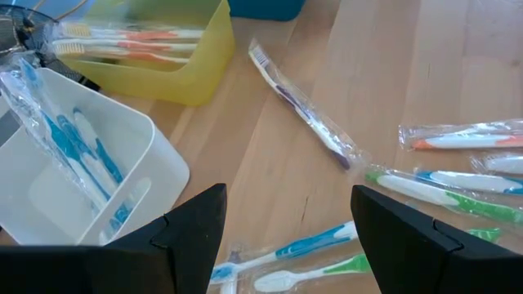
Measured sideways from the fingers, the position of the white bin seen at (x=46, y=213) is 249 millimeters to the left.
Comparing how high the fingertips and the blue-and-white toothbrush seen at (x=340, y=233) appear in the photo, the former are higher.
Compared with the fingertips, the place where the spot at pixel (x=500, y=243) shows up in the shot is lower.
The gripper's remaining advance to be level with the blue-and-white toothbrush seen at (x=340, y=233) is 78 millimeters.
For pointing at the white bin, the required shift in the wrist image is down.
